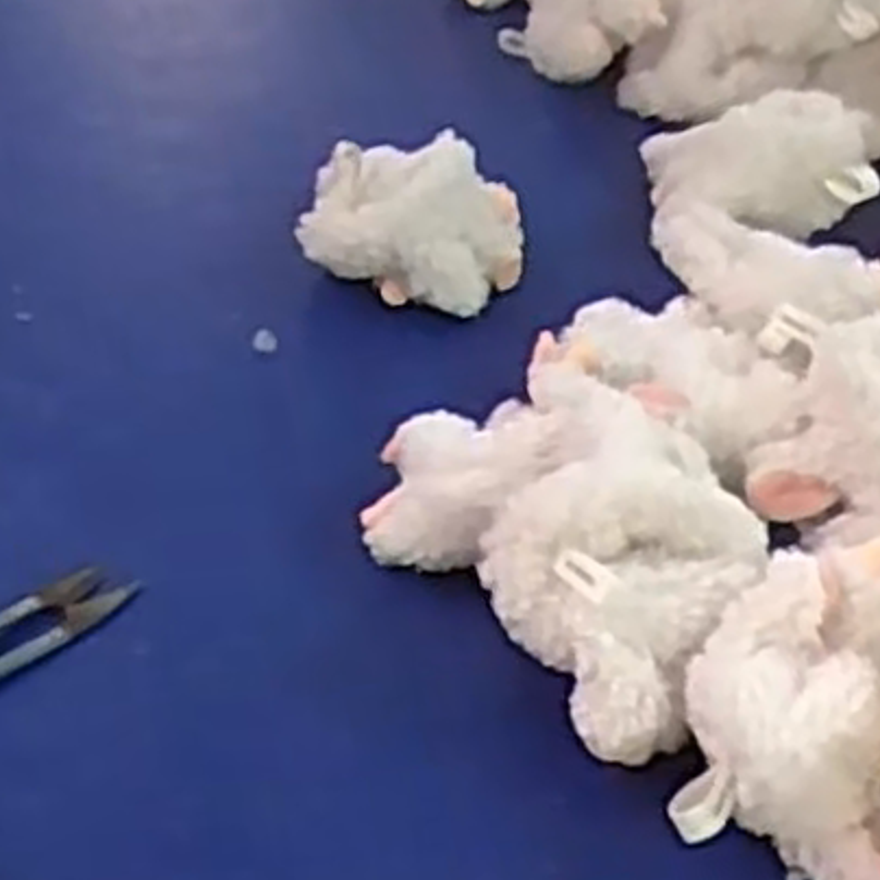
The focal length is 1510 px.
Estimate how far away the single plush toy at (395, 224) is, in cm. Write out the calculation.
Edge pixels: (293, 231), (524, 231)
Actual span ≈ 10.9 cm
Span in the image = 524 − 293 = 231 px
Depth = focal length × actual span / span in the image = 1510 × 10.9 / 231 = 71.3 cm
